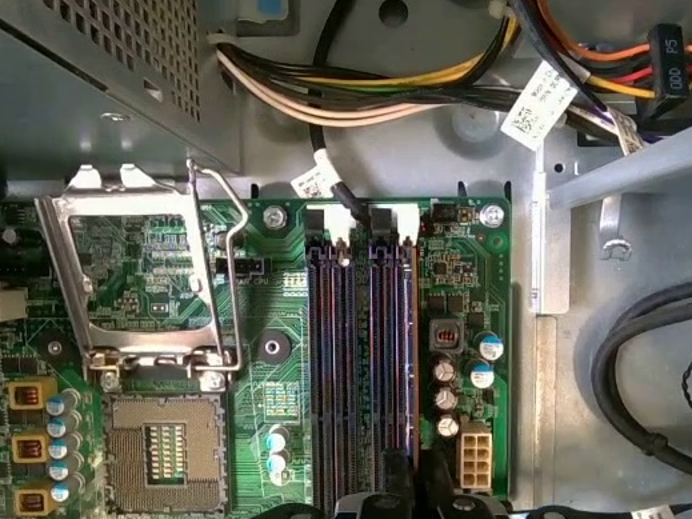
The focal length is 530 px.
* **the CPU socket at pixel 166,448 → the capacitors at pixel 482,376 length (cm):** 11.1
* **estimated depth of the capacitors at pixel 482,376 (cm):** 17.1
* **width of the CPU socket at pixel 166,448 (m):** 0.040
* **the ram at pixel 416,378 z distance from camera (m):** 0.168
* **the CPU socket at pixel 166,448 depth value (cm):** 18.1
